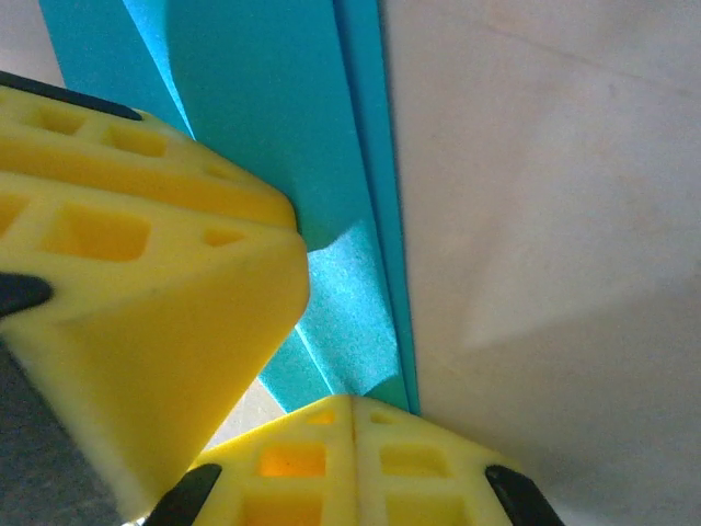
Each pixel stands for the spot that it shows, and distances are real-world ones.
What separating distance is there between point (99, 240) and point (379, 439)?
5.2 centimetres

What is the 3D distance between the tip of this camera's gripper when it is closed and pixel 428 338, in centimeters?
3.0

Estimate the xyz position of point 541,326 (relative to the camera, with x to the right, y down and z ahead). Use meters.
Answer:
(0.028, 0.009, 0.063)

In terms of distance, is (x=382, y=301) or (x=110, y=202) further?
(x=382, y=301)

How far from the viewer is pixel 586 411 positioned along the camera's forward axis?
6.4 cm

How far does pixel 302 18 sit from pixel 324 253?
1.49 inches

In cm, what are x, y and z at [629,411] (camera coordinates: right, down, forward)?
(4.0, 2.1, 6.0)

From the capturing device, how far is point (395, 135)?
6.5cm

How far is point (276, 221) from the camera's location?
3.05 inches

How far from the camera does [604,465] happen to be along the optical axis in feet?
0.215

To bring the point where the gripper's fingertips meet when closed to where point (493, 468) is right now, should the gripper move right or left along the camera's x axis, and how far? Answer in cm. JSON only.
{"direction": "right", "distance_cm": 2.0}

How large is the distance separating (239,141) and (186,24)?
2.2 centimetres

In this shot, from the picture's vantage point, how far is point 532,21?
5.0 centimetres

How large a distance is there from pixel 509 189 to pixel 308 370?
6.2 centimetres

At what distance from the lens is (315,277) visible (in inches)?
3.28

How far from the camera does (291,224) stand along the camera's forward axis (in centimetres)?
7.9

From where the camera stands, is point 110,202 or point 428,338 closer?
point 110,202

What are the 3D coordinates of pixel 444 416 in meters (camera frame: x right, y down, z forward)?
(0.018, 0.029, 0.081)

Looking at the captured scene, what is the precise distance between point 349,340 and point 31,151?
6.1cm

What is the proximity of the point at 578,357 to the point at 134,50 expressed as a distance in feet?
0.334

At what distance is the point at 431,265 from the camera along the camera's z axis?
0.071m

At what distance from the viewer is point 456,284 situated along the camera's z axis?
69mm

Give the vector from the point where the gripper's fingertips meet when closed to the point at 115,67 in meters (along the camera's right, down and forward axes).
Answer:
(-0.054, -0.078, 0.002)
